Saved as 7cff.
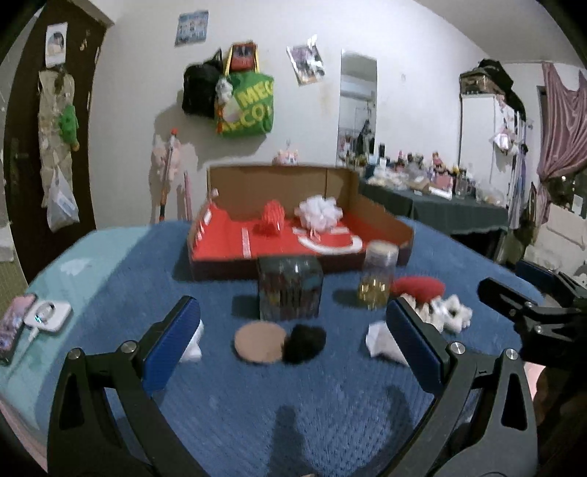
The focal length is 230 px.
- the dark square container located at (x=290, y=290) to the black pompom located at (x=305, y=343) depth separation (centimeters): 4.7
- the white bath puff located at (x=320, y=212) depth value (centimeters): 49.0
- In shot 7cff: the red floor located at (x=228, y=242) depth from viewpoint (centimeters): 40.8
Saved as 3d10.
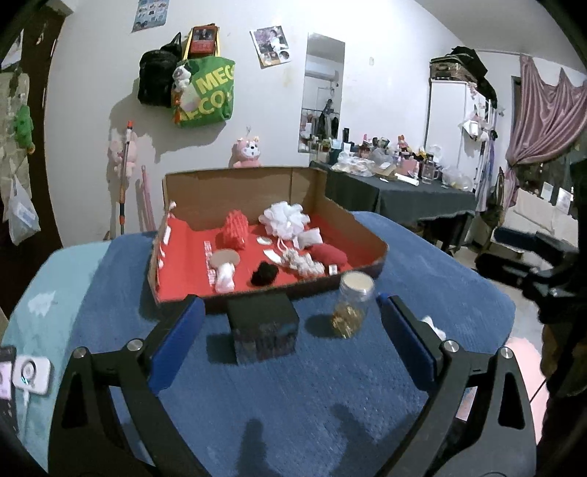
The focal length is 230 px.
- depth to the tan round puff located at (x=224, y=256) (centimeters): 37.9
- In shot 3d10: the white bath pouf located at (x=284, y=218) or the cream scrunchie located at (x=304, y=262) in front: cream scrunchie
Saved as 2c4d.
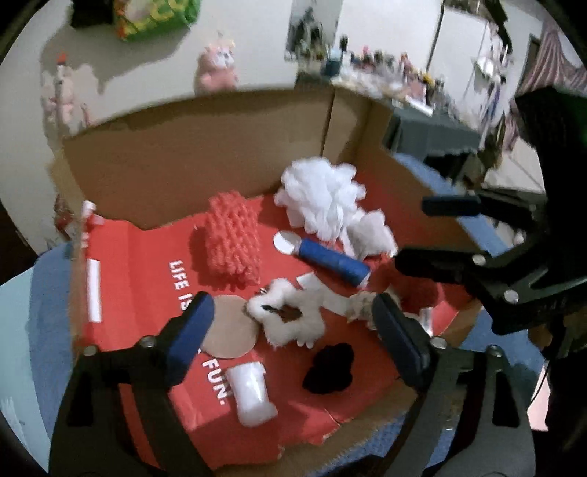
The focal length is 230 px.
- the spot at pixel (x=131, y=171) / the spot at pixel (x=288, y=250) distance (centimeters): 17.7
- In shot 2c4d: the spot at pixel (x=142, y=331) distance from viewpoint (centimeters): 14.1
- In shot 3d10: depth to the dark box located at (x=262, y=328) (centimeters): 19.8
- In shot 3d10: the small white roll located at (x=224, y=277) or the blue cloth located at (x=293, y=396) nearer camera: blue cloth
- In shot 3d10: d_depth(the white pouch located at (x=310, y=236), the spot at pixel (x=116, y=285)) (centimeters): 16.7
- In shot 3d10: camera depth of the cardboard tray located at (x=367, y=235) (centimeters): 38.9
